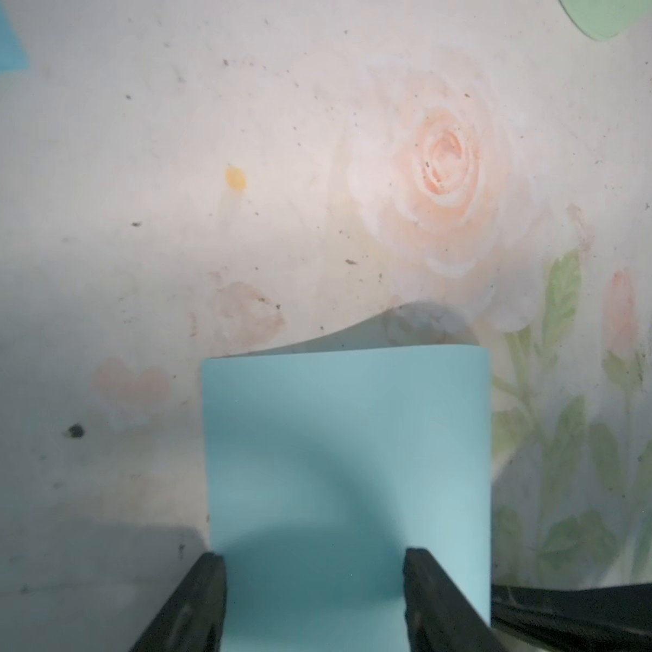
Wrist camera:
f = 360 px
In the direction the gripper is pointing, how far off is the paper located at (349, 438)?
19 millimetres
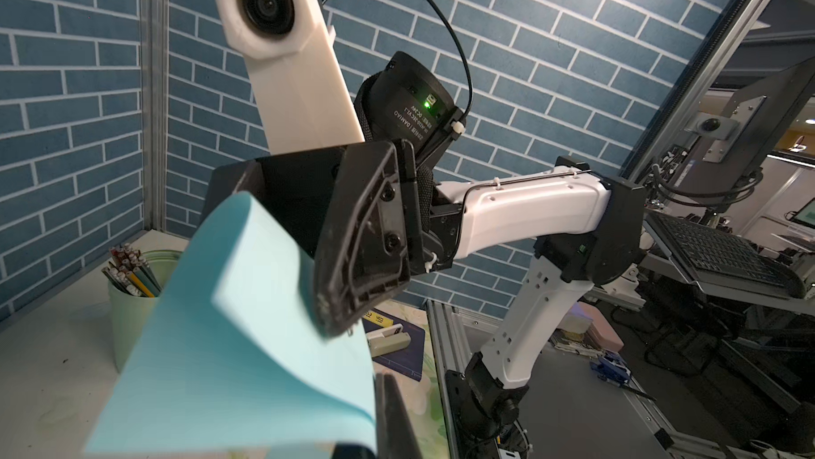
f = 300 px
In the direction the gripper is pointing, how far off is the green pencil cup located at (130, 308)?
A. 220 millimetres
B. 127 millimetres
A. 220 millimetres
